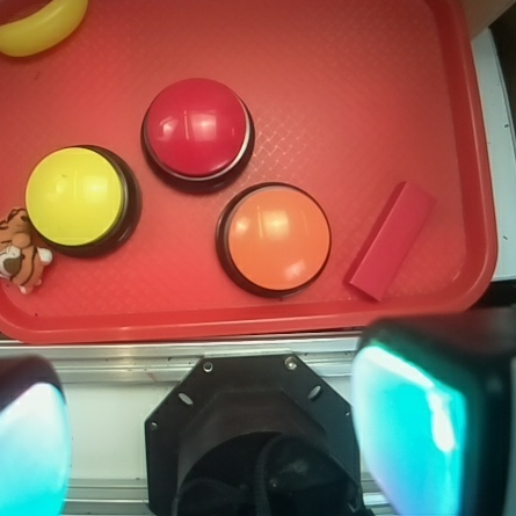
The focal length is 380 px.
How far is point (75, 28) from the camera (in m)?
0.331
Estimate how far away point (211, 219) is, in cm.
32.3
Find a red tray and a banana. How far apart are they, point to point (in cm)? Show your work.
Red tray: pixel (349, 64), depth ≈ 33.6 cm
Banana: pixel (38, 21), depth ≈ 31.4 cm
Difference across the image ≈ 27.3 cm
Depth difference = 33.6 - 31.4 = 2.2 cm
Straight-line distance = sqrt(difference across the image^2 + depth difference^2) = sqrt(27.3^2 + 2.2^2) = 27.4 cm
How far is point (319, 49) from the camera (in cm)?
33.6
